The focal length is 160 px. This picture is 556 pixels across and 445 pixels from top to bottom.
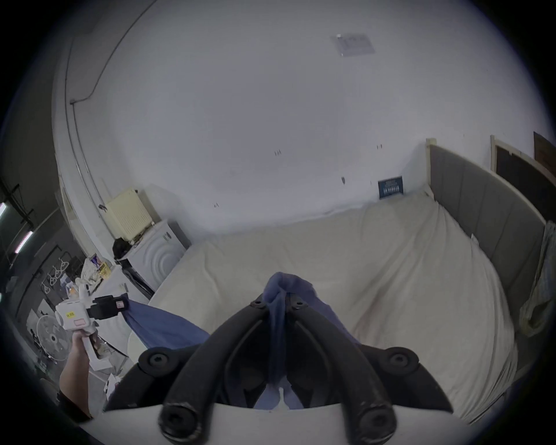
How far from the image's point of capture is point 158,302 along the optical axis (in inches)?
33.84

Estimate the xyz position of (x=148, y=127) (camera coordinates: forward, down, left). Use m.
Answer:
(0.991, -0.849, 1.150)

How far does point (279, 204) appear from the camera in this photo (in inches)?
45.65

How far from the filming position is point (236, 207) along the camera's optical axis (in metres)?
1.259

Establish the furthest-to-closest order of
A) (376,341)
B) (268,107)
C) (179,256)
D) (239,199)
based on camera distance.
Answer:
(179,256), (239,199), (268,107), (376,341)

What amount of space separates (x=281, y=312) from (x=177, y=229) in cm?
188.9

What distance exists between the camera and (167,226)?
1.386 m

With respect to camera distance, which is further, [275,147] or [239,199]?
[239,199]

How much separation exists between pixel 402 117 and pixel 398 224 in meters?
0.635

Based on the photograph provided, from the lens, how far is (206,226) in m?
1.464

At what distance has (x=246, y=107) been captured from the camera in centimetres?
83.1

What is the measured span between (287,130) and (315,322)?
0.998 metres

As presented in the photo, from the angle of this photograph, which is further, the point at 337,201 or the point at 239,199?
the point at 239,199

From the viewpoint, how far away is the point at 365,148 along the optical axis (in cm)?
81.7

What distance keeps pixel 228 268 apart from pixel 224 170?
0.678 metres

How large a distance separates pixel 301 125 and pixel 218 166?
0.636m

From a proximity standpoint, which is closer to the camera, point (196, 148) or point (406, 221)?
point (406, 221)

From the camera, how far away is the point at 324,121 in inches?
31.34

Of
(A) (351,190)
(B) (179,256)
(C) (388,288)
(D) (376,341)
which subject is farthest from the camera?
(B) (179,256)

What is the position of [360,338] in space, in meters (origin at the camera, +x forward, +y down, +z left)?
(0.375, 0.348, -0.248)

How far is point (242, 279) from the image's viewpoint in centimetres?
81.1

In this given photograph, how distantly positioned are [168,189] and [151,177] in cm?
26.5

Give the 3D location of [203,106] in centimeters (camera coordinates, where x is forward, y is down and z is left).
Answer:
(86.0, -78.6, 50.4)
